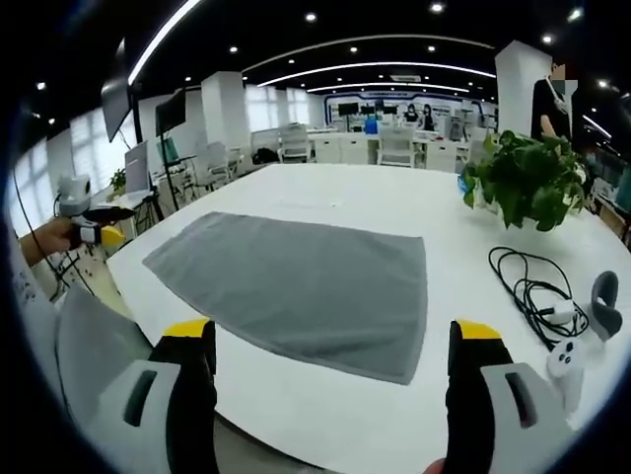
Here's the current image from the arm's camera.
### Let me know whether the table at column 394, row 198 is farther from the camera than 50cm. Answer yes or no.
Yes.

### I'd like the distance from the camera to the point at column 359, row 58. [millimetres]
3874mm.

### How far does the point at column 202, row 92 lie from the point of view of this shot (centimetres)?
343.9cm.

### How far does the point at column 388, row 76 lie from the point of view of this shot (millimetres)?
5107mm.

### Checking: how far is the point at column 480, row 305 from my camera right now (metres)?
0.266m.

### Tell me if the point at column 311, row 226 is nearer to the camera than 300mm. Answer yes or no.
No.

